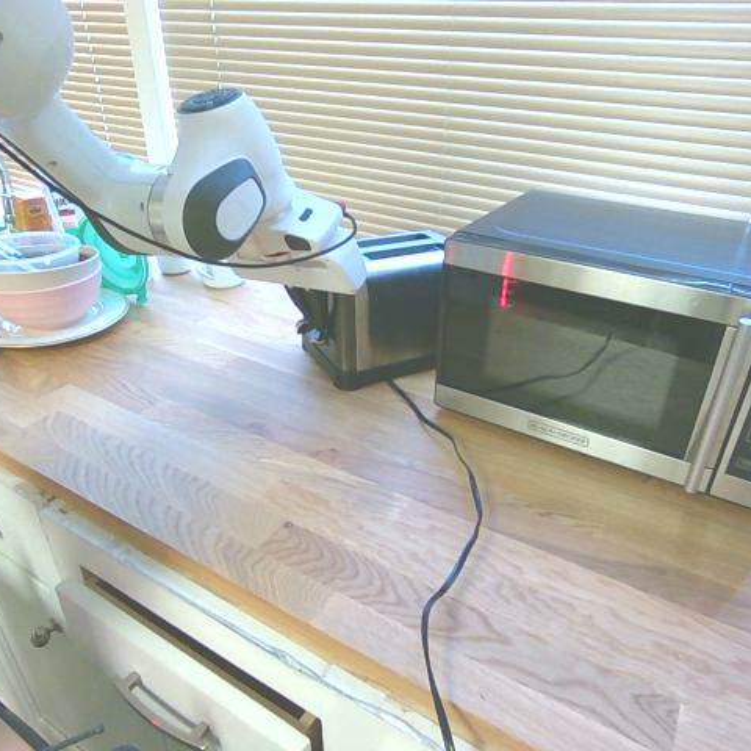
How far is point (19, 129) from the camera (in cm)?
49.9
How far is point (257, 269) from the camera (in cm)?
79.4
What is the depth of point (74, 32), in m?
0.45
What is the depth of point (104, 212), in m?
0.62
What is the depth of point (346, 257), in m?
0.71
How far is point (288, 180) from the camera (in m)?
0.68
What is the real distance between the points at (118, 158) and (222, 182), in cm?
12.9
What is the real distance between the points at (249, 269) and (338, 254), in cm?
15.8
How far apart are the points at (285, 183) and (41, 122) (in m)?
0.24
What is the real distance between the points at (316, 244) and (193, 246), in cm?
14.2
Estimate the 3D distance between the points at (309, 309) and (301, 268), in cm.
8.9
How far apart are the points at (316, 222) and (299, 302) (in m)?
0.16
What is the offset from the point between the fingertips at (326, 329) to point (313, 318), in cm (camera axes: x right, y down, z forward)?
-1.5, -1.3, -2.9
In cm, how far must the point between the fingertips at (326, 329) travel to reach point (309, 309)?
5.3
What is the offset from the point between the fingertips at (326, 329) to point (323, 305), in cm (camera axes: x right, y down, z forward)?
0.0, -2.8, -4.6
